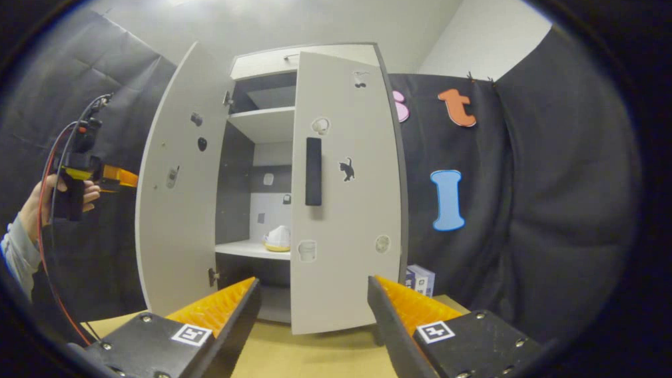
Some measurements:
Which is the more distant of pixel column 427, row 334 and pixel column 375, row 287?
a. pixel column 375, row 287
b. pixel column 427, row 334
a. pixel column 375, row 287
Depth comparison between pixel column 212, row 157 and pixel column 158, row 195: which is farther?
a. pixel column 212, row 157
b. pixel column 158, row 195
a. pixel column 212, row 157
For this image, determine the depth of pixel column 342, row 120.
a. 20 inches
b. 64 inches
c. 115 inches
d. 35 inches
a. 20 inches
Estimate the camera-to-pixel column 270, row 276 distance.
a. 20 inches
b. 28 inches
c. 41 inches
b. 28 inches
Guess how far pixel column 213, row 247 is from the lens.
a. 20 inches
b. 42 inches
a. 20 inches
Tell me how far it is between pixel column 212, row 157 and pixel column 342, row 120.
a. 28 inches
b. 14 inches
b. 14 inches
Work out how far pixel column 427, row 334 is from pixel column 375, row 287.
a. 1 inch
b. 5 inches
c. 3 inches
c. 3 inches
